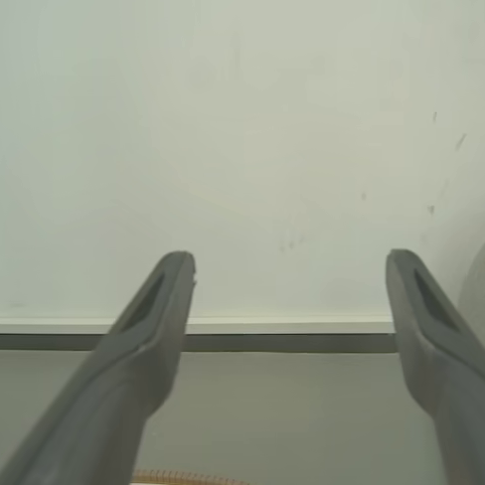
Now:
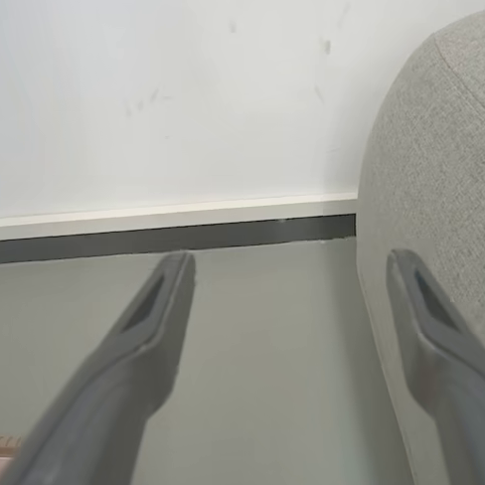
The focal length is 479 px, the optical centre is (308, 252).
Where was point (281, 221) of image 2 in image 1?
[390, 333]
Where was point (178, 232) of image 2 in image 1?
[307, 338]
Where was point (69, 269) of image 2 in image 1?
[223, 359]
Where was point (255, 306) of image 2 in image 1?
[367, 402]
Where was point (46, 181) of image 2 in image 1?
[219, 293]
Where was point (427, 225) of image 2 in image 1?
out of view
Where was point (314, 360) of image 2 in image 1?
[414, 450]
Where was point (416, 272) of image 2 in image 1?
on the gripper
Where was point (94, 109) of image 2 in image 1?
[262, 247]
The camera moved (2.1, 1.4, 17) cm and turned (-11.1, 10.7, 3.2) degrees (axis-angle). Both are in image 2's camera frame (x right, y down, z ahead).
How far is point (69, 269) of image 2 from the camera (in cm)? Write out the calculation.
Same point in image 1: (223, 359)
Lens distortion: small
Without the rotation = (223, 359) rotated by (11.1, -10.7, -3.2) degrees = (134, 274)
Parallax in x = 134 - 69 = 65 px
Pixels from centre = 134 - 308 = -174 px
Depth = (focal length * move right - pixels from centre * move ahead) / parallax = (479 * 2.1 - (-174) * 17) / 65 = (1005.9 - (-2958)) / 65 = 3963.9 / 65 = 61.0 cm
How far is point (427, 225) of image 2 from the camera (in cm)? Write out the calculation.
Same point in image 1: out of view, so can't triangulate
Depth ~ 26.4 cm
